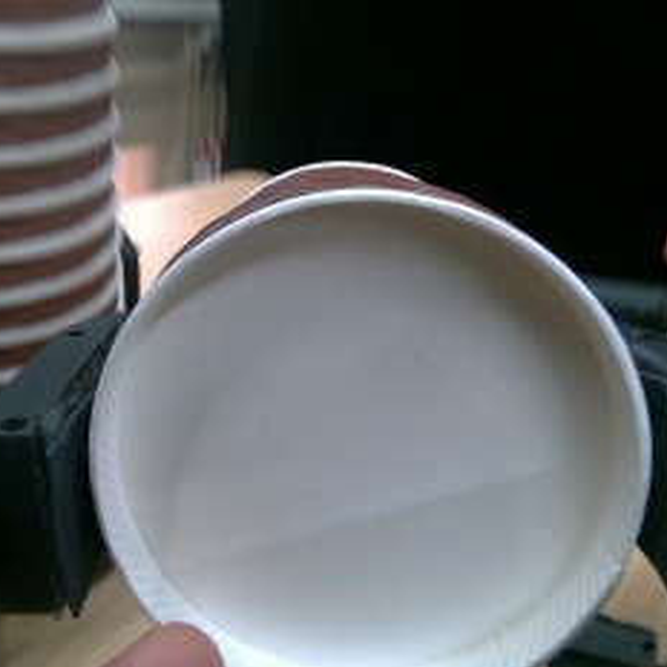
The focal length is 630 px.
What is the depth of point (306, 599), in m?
0.09
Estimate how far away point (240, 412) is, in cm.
8.5
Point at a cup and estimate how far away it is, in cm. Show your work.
Pixel: (369, 452)
Edges: (93, 428), (645, 421)
Size in the image = sqrt((645 - 93)^2 + (428 - 421)^2) = 552 px
Real size: about 7.0 cm
Depth = focal length * real size / size in the image = 630 * 7.0 / 552 = 8.0 cm
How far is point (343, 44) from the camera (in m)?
1.38
